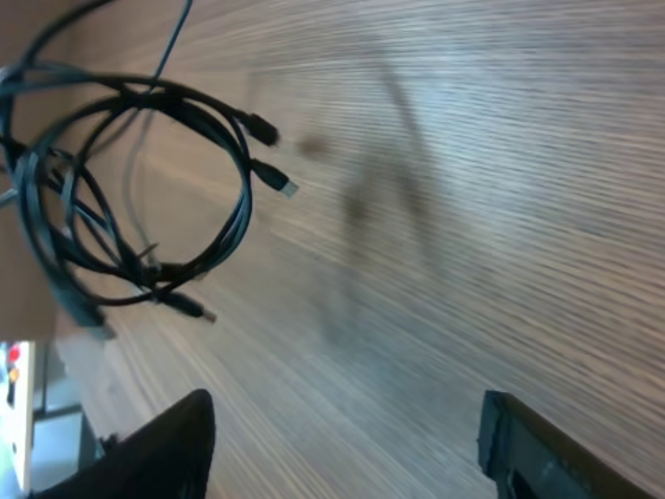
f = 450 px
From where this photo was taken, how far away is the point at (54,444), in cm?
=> 237.0
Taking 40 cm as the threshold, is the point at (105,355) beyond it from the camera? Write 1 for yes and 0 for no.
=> 1
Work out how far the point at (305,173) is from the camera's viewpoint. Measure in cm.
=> 27.5
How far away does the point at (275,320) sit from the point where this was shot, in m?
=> 0.301
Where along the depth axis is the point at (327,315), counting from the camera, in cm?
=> 25.9
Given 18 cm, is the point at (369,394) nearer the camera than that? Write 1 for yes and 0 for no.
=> 0
